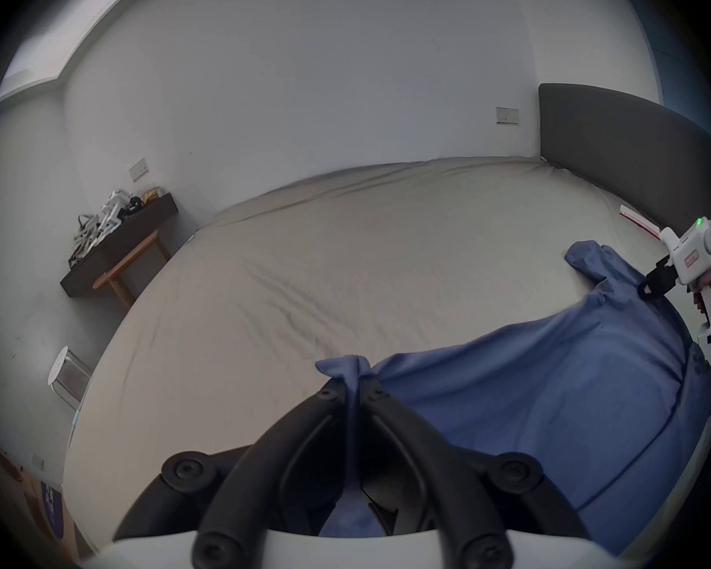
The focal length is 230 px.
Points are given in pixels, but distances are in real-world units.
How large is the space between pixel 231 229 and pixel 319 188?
400 millimetres

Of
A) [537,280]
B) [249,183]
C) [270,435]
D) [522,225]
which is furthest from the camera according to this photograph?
[249,183]

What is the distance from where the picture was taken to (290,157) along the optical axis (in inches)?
38.58

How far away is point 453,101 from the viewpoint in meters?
0.820

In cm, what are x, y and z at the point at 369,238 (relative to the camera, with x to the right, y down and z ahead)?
(3.2, -10.2, 49.3)

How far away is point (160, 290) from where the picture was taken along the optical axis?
21.25 inches

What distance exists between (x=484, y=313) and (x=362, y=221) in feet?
1.275

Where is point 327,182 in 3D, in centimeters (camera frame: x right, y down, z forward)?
(-12.3, -45.5, 93.1)

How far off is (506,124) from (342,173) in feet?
3.284

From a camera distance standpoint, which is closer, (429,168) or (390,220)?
(390,220)

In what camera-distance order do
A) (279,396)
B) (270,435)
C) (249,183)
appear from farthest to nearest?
(249,183) → (279,396) → (270,435)

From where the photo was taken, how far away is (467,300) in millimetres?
306

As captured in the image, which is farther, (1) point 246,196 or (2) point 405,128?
(1) point 246,196

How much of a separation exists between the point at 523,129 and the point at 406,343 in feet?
4.871

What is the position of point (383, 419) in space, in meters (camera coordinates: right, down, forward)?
(0.010, 0.050, 0.074)

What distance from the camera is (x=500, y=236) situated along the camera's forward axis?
41.1 centimetres

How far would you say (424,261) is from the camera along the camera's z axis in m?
0.395

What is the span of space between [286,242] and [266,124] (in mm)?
771

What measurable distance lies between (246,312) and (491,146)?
1.399 meters

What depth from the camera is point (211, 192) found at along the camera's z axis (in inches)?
40.88

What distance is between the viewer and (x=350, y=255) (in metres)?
0.455

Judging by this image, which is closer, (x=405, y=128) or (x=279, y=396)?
(x=279, y=396)

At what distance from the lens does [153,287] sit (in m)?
0.574
